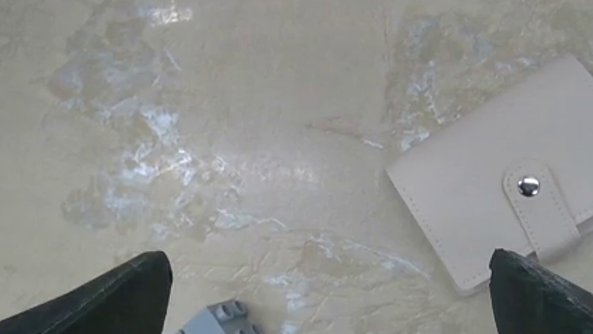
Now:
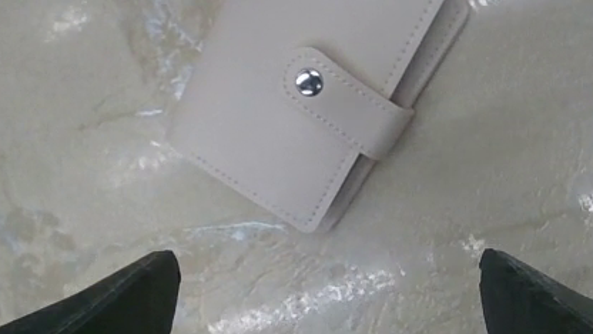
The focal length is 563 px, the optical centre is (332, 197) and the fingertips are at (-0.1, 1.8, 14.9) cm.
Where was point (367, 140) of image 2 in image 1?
[544, 245]
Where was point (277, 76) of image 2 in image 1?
[505, 170]
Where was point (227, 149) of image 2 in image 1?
[434, 200]
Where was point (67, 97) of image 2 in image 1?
[312, 100]
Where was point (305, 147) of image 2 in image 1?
[496, 228]
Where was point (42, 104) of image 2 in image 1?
[287, 94]
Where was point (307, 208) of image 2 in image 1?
[471, 271]
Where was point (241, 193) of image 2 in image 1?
[426, 236]
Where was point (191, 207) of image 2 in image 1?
[362, 226]
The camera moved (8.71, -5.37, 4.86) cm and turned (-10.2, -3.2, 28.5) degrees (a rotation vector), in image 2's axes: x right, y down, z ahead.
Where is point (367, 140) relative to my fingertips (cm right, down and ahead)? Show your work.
Same point in image 1: (544, 245)
Lens distortion: small
With the camera's turn undone = (544, 245) rotated by (10.2, 3.2, -28.5) degrees = (556, 29)
Disparity in x = 556 - 367 = 189 px
Pixels from centre = 556 - 332 = 224 px
Depth = (focal length × move right - pixels from centre × move ahead) / disparity = (563 × 8.71 - 224 × 4.86) / 189 = (4903.73 - 1088.64) / 189 = 3815.09 / 189 = 20.2 cm
Right of the camera = (x - centre x) × depth / focal length = (367 - 332) × 20.2 / 563 = 1.3 cm
Down from the camera = (y - centre y) × depth / focal length = (140 - 197) × 20.2 / 563 = -2.0 cm
Offset = (right, down, depth) - fingertips = (1.3, -2.0, 20.2) - (-0.1, 1.8, 14.9) = (1.4, -3.8, 5.3) cm
Would closing now pinch that exact spot? no
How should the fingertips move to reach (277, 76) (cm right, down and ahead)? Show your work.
Same point in image 1: (505, 170)
Lens distortion: small
With the camera's turn undone = (505, 170) rotated by (10.2, 3.2, -28.5) degrees = (485, -23)
Disparity in x = 485 - 277 = 208 px
Pixels from centre = 485 - 332 = 153 px
Depth = (focal length × move right - pixels from centre × move ahead) / disparity = (563 × 8.71 - 153 × 4.86) / 208 = (4903.73 - 743.58) / 208 = 4160.15 / 208 = 20.0 cm
Right of the camera = (x - centre x) × depth / focal length = (277 - 332) × 20.0 / 563 = -2.0 cm
Down from the camera = (y - centre y) × depth / focal length = (76 - 197) × 20.0 / 563 = -4.3 cm
Offset = (right, down, depth) - fingertips = (-2.0, -4.3, 20.0) - (-0.1, 1.8, 14.9) = (-1.9, -6.1, 5.1) cm
Would closing now pinch that exact spot? no
